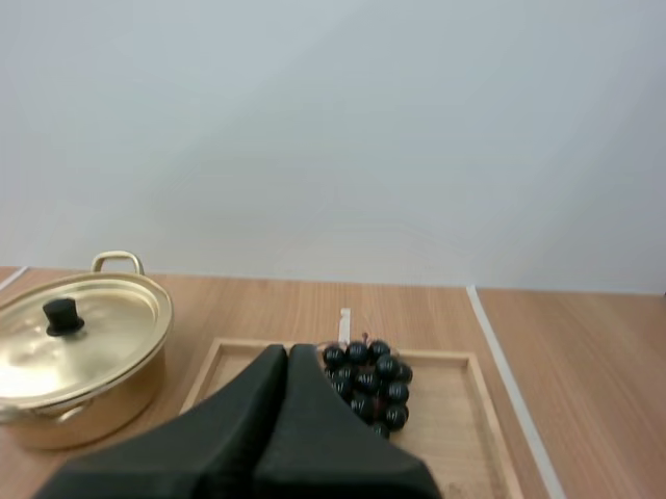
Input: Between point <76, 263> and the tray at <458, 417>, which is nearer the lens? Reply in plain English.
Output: The tray at <458, 417>, by the look of it.
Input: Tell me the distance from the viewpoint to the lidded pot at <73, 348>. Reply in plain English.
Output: That's 0.318 metres.
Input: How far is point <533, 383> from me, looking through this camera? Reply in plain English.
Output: About 0.390 metres.
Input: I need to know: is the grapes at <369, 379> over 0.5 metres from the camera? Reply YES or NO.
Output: NO
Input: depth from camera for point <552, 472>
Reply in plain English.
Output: Approximately 0.311 metres.
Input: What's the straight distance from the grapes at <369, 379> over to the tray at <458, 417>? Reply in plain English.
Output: The distance is about 0.091 metres.
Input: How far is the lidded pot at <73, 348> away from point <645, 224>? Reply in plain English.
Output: roughly 0.609 metres
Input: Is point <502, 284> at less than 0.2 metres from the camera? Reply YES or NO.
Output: NO
